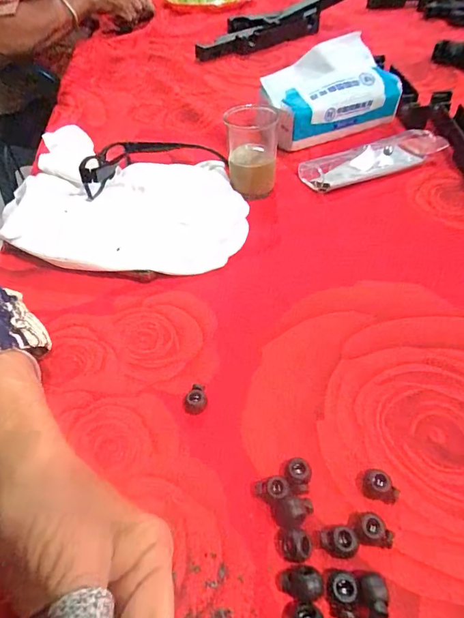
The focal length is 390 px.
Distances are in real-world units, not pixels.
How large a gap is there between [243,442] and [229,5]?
98.5cm

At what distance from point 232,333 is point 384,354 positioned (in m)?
0.113

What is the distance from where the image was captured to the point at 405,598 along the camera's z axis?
192 mm

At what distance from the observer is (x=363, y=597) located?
18.6 centimetres

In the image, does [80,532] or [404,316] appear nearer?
[80,532]

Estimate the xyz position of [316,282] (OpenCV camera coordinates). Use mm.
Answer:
(72, -22, 332)

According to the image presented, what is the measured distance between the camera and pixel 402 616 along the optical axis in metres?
0.187

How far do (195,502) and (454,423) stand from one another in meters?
0.167

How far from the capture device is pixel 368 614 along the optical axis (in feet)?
0.599

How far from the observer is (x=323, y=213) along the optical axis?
38.7 centimetres

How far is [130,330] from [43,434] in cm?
12.2

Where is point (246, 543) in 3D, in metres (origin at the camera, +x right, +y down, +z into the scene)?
(0.008, 0.128, 0.213)

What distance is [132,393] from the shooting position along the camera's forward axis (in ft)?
0.905

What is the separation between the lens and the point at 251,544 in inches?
8.36

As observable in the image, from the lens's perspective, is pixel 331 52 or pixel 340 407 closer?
pixel 340 407

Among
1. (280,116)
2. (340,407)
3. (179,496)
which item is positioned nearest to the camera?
(179,496)

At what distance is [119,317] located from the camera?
12.76 inches

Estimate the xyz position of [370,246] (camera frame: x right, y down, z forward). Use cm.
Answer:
(12.3, -5.6, 35.0)

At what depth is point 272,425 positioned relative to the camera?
0.254 m

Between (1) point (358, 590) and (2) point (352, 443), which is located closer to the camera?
(1) point (358, 590)

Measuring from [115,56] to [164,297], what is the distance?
0.661 m

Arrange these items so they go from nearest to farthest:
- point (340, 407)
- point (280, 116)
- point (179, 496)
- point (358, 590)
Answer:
point (358, 590), point (179, 496), point (340, 407), point (280, 116)

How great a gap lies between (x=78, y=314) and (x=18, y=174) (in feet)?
2.679
